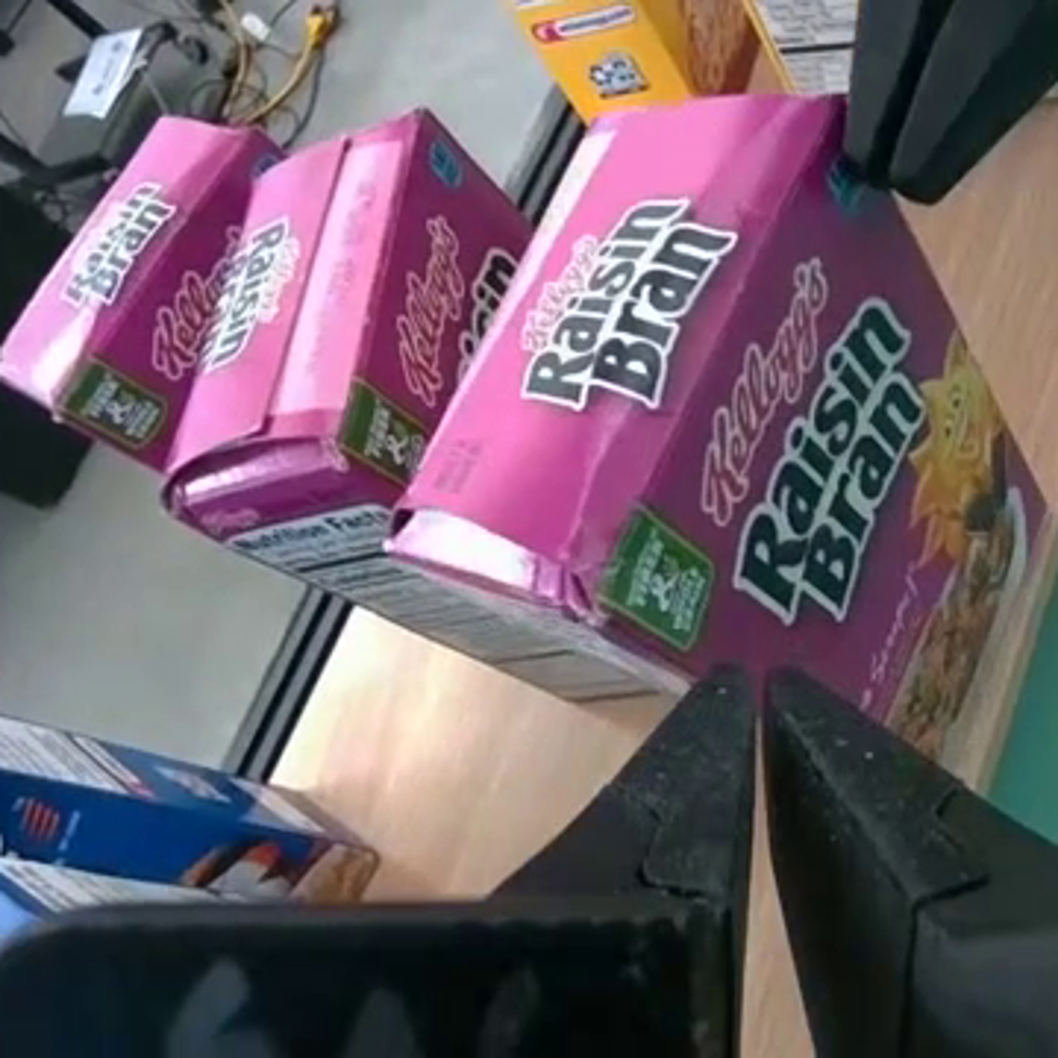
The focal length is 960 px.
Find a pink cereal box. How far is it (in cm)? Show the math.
Location: (104, 342)
Edge pixels: (73, 425), (183, 118)
Apparent size = sqrt((183 - 73)^2 + (425 - 118)^2) = 326 px
Real size ≈ 6.9 cm
Distance = focal length * real size / apparent size = 960 * 6.9 / 326 = 20.3 cm
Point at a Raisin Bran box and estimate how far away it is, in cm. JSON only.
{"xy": [724, 483], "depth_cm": 11.4}
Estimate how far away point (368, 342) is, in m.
0.146
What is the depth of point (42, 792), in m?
0.184
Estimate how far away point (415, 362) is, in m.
0.156
